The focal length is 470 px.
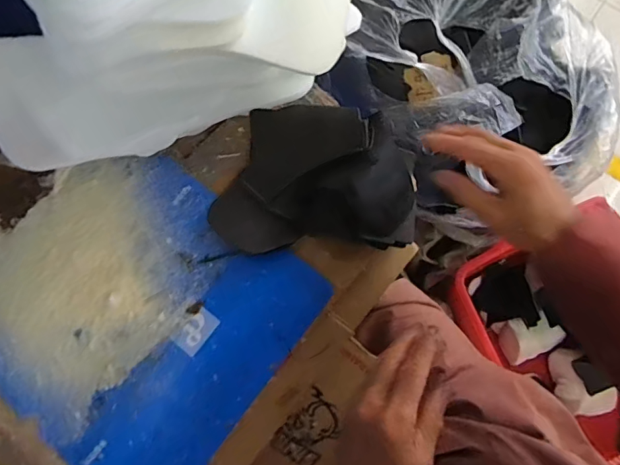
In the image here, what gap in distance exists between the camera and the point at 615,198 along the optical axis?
120.9cm

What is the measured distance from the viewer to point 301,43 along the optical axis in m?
0.437

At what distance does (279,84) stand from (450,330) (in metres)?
0.383

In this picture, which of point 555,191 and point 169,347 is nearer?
point 555,191

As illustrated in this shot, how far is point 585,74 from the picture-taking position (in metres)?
0.713

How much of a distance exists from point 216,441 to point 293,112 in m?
0.354

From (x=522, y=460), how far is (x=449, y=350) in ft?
0.499

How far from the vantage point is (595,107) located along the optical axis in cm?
67.3

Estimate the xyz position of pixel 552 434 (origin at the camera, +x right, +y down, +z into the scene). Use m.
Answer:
(0.292, 0.242, 0.561)

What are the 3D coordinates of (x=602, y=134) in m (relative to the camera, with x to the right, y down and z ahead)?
(0.420, -0.140, 0.654)

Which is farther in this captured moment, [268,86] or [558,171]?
[558,171]

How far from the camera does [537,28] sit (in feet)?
2.427

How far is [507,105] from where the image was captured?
2.147 ft

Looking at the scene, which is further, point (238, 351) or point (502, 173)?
point (238, 351)

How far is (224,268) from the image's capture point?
1.701 ft

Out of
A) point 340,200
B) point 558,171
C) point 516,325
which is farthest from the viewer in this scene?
point 516,325

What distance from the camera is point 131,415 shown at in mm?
487

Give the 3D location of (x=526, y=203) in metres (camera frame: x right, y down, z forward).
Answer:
(0.174, -0.023, 0.370)

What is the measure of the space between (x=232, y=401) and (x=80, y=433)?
0.502 ft

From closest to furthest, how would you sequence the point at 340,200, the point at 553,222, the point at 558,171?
the point at 553,222
the point at 340,200
the point at 558,171

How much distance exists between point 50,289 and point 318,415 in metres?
0.335

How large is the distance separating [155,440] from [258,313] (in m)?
0.158

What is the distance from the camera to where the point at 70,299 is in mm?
508
